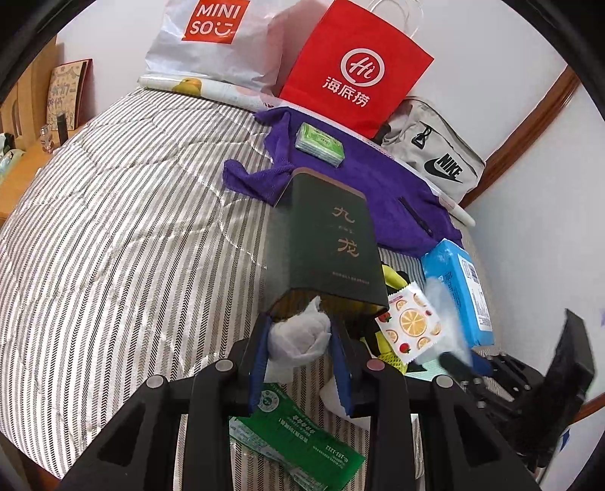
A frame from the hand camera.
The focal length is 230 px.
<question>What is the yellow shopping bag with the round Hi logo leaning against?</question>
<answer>The bag with the round Hi logo is red, not yellow, and it leans against the wall.</answer>
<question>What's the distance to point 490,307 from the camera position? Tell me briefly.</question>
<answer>From the lens, point 490,307 is about 41.3 centimeters away.</answer>
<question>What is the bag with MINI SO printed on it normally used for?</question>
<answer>Carrying shopping</answer>
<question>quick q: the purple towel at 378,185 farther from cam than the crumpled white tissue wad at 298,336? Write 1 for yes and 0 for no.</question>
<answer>1</answer>
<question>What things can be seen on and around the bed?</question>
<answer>There are shopping bags, a white Nike bag, a purple cloth, a dark box, green packets, a blue and white box, a patterned packet with fruit on it and some crumpled white material on a striped cover.</answer>
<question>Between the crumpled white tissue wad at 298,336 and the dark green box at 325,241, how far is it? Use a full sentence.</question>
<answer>The vector from the dark green box at 325,241 to the crumpled white tissue wad at 298,336 has a length of 7.0 centimeters.</answer>
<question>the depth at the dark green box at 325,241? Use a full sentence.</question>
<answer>The photo places the dark green box at 325,241 at a depth of 15.4 centimeters.</answer>
